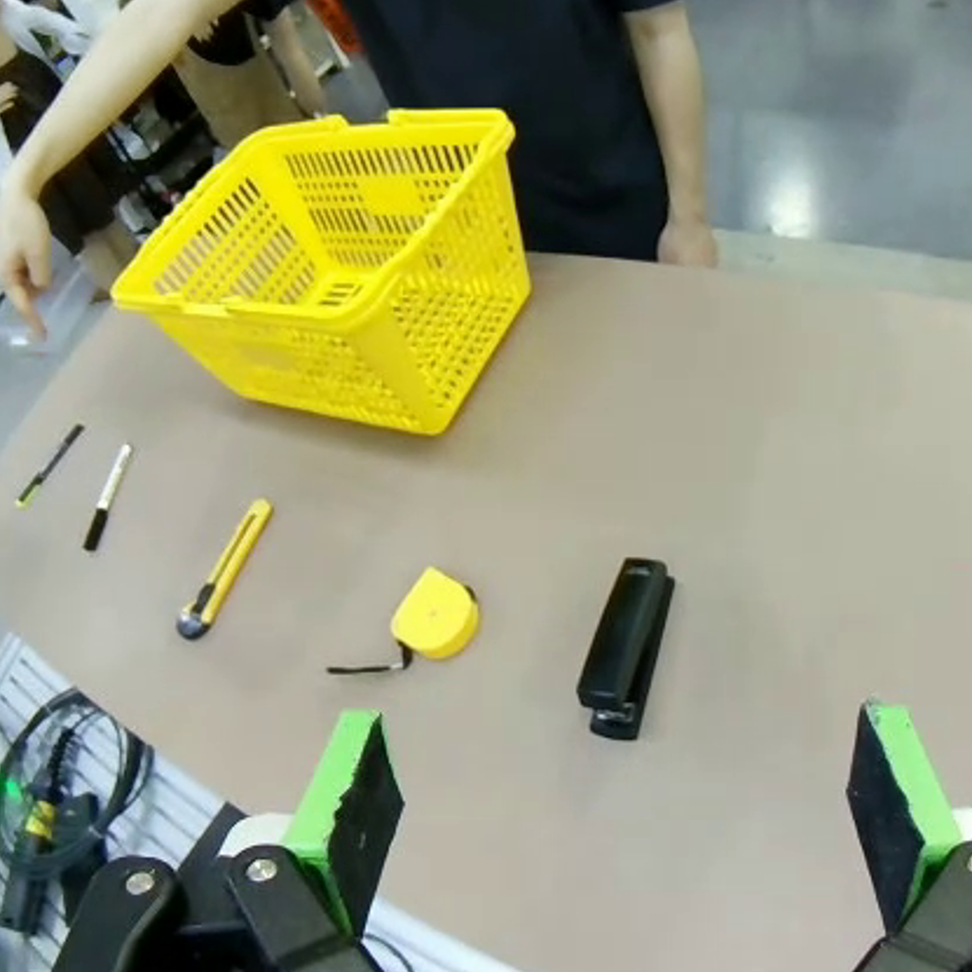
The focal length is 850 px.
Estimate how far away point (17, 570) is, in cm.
79.8
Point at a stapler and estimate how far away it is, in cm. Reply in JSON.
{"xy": [626, 647], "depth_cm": 52.6}
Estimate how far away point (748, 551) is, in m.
0.595
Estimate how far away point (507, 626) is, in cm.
60.8
